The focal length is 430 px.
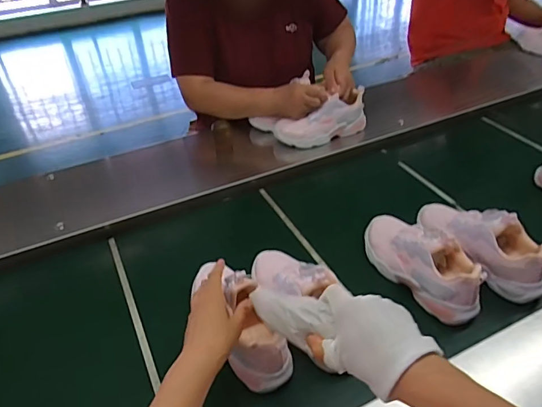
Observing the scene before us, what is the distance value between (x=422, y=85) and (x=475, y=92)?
0.691 feet

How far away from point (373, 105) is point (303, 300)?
203.7 cm

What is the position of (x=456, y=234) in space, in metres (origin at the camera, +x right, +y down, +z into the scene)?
(0.309, 0.052, 0.724)

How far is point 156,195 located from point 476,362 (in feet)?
5.652

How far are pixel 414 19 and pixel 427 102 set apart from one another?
304 mm

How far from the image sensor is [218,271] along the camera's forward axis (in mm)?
557

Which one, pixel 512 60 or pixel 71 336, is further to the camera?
pixel 512 60

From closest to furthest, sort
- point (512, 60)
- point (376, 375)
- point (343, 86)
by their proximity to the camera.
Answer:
point (376, 375) → point (343, 86) → point (512, 60)

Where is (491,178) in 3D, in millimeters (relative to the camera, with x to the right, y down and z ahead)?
(512, -58, 1018)

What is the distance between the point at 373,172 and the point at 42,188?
4.691 ft

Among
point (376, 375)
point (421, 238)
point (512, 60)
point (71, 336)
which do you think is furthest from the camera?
point (512, 60)

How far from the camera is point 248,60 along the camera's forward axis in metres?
1.049

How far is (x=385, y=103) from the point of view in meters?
2.273

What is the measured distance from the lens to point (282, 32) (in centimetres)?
105.5

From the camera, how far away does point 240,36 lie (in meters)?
1.013

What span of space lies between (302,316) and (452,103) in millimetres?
1418

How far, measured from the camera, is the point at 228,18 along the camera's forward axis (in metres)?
0.983

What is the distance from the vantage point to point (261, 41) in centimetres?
103.8

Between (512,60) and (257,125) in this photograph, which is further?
(512,60)

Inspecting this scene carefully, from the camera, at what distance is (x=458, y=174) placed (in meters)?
1.076

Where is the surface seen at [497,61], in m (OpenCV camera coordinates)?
(0.745, -0.467, 1.454)

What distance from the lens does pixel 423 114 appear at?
1731 millimetres

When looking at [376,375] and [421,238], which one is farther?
[421,238]
